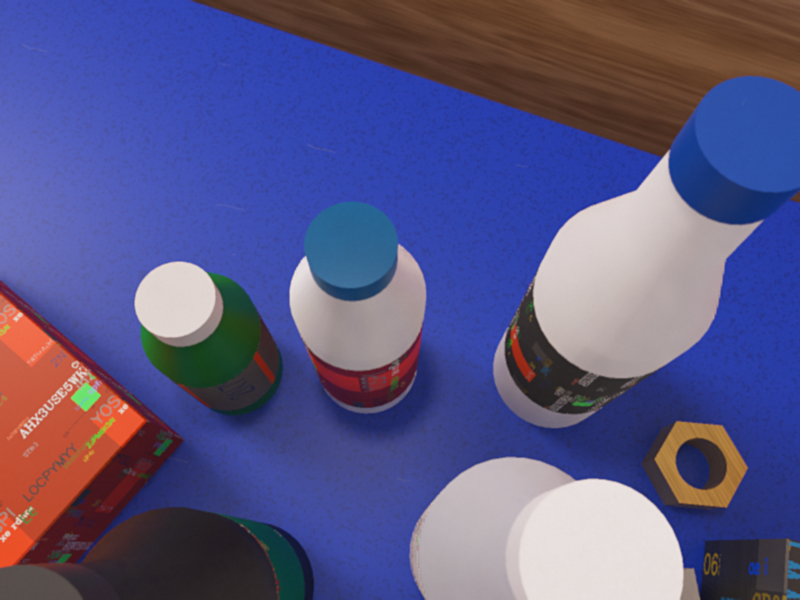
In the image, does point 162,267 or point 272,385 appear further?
point 272,385

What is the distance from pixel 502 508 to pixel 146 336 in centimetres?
17.3

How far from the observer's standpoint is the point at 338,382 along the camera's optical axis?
312 millimetres

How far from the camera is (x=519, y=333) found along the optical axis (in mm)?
303

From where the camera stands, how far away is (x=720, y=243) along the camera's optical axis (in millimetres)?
185

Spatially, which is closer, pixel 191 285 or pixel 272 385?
pixel 191 285

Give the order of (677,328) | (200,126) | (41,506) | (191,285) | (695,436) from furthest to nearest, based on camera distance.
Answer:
(200,126), (695,436), (41,506), (191,285), (677,328)

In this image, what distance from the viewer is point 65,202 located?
41.0 cm

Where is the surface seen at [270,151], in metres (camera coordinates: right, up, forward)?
(-0.075, 0.087, 0.422)

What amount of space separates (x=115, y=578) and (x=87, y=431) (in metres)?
0.172

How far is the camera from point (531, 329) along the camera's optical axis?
0.281 m

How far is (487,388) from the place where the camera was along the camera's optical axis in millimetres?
378

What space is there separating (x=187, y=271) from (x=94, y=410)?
85 millimetres

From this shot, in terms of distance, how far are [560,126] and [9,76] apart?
0.333 meters

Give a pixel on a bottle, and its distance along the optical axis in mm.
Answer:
[650, 258], 203 mm

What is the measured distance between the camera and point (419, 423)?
372mm

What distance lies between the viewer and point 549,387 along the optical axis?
0.303m

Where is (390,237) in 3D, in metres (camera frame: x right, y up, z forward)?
(-0.003, 0.020, 0.232)
